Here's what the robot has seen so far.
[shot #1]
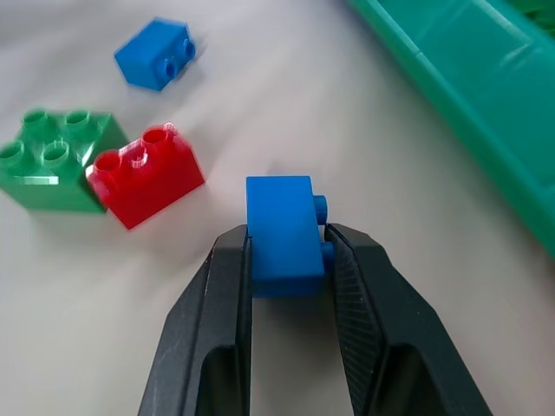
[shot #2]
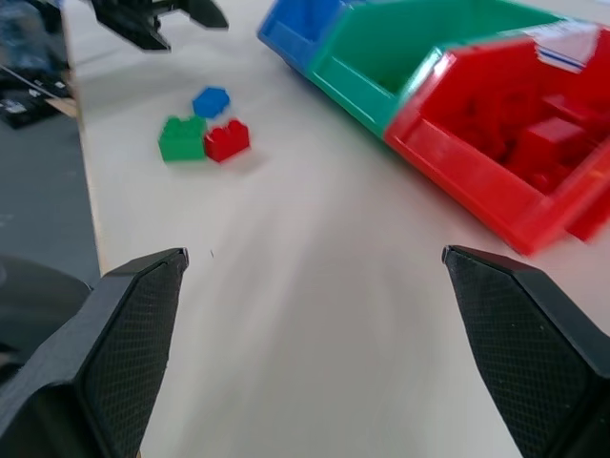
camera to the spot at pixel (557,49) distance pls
Roughly 10.2 inches.
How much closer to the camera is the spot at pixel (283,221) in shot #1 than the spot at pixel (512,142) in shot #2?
5.8 inches.
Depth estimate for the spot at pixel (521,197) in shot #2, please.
Roughly 7.4 inches.
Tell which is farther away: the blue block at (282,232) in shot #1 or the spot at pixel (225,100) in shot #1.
The spot at pixel (225,100) in shot #1.
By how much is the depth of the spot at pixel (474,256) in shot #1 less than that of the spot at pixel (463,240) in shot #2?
4.6 inches.
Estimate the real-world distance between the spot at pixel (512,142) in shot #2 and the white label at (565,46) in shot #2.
Roughly 3.5 inches.
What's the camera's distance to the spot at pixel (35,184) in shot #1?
Roughly 4.3 inches.
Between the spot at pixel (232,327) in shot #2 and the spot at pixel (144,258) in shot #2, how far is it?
Roughly 3.9 inches.
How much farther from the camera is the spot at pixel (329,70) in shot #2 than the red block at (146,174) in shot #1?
7.9 inches.
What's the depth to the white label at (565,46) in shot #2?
Roughly 10.2 inches.
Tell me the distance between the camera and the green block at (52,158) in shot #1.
Roughly 4.3 inches.
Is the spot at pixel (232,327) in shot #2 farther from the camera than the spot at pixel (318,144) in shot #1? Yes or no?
Yes.
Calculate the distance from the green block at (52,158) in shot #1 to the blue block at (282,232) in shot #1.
Roughly 3.1 inches.
